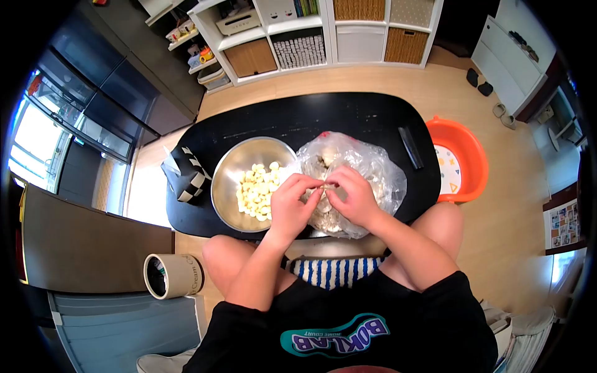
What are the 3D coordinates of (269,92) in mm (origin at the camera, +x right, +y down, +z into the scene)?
(-221, -725, 1227)

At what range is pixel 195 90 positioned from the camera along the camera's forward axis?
115.9cm

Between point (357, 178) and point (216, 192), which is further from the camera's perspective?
point (216, 192)

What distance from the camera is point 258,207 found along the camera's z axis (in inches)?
20.62

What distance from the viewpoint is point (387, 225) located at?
13.01 inches

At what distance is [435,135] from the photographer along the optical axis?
0.68 m

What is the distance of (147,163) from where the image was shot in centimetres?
125.0

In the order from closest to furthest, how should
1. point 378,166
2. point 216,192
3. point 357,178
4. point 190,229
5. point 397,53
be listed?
point 357,178 < point 378,166 < point 216,192 < point 190,229 < point 397,53

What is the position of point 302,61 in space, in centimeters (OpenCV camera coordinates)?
(1.3, -92.6, 111.0)

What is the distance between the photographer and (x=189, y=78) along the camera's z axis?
1045mm

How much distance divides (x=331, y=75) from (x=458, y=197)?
1.11 m

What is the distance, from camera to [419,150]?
1.598 ft

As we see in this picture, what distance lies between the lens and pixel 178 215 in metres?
0.57

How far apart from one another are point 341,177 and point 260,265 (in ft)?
0.71

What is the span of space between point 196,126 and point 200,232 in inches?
16.74

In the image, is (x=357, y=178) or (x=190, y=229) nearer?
(x=357, y=178)

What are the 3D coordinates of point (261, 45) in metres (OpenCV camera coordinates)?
(-0.257, -0.982, 0.969)

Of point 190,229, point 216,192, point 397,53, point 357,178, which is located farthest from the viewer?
point 397,53

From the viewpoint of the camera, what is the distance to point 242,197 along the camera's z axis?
52.2 centimetres

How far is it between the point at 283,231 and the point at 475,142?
2.797 feet

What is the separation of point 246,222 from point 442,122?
0.88 metres

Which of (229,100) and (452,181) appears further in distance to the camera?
(229,100)

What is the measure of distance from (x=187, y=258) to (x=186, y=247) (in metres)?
0.17
